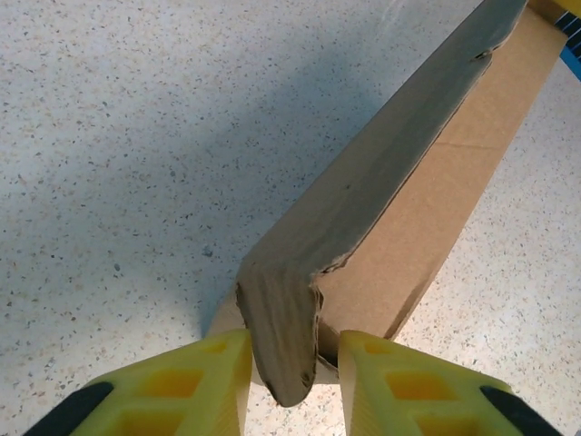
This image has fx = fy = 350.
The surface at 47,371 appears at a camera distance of 0.213 m.
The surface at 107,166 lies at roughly 0.273 m from the camera.
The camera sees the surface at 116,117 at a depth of 0.292 m.
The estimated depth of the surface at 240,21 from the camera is 0.379 m.
